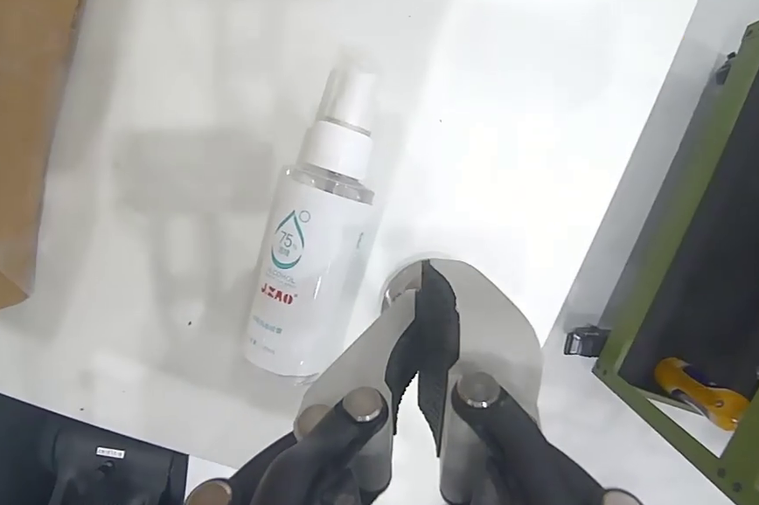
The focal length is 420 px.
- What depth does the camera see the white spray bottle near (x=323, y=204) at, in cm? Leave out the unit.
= 16.9
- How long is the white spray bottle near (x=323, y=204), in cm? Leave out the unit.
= 14.4
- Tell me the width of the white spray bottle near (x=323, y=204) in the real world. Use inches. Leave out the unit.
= 1.5
